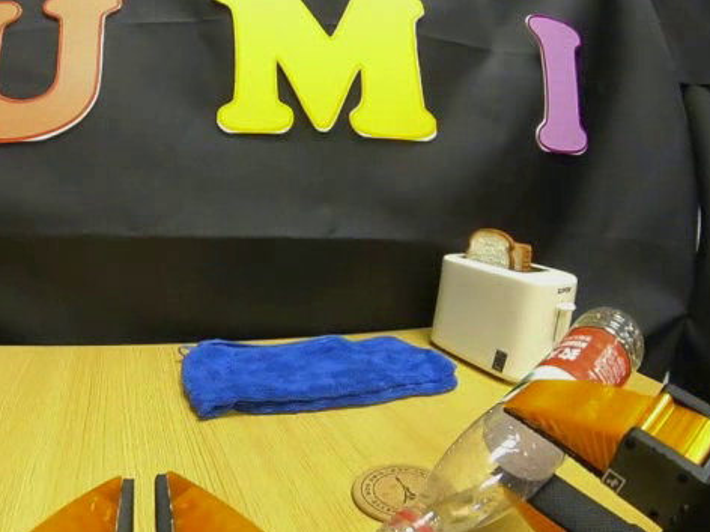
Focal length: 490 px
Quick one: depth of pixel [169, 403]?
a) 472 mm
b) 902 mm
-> a
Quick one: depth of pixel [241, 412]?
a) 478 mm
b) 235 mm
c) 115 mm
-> a
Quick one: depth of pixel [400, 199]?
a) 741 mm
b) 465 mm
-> a
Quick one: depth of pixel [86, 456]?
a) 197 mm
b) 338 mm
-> b
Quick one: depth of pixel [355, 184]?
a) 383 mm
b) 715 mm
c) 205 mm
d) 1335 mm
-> b
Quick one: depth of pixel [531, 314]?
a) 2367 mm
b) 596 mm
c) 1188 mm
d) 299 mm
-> b
